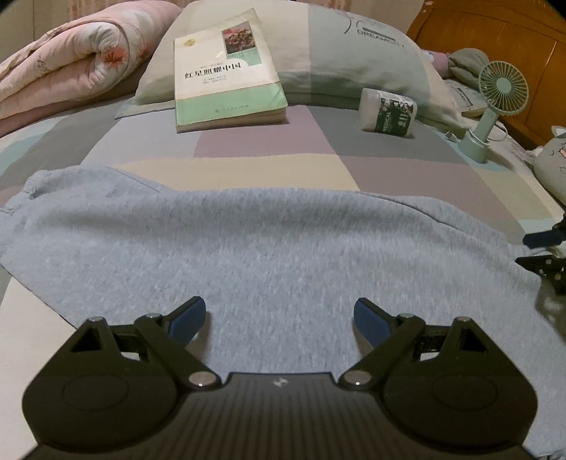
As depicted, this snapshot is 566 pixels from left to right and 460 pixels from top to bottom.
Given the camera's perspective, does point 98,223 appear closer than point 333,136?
Yes

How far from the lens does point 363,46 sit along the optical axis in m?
0.38

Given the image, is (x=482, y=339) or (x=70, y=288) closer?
(x=482, y=339)

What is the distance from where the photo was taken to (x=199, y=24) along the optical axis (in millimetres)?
369

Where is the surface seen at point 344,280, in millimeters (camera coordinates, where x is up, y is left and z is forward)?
(-29, -45, 179)

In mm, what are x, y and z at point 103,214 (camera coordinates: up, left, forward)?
(20, 149, 187)

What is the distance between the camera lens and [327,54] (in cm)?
37.4

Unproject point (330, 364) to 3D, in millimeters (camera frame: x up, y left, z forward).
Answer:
(-73, -29, 138)

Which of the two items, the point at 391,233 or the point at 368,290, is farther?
the point at 391,233

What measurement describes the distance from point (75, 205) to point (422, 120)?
0.56 m

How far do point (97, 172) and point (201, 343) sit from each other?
0.767 ft

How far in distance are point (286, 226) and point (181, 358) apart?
143mm

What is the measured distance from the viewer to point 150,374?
5.7 cm

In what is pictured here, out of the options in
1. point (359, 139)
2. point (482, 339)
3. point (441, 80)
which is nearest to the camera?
point (482, 339)

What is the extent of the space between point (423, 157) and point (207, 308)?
0.34 m

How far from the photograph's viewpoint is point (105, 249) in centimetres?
18.0

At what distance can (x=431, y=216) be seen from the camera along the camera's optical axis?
20.5 centimetres

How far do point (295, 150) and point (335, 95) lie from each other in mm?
200

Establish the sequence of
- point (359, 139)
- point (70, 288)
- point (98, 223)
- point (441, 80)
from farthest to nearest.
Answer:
1. point (441, 80)
2. point (359, 139)
3. point (98, 223)
4. point (70, 288)

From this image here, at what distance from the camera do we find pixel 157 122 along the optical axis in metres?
0.36

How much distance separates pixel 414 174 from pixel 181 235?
26.5 cm

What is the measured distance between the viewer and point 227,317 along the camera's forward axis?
0.16 metres

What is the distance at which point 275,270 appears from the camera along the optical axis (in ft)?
0.60
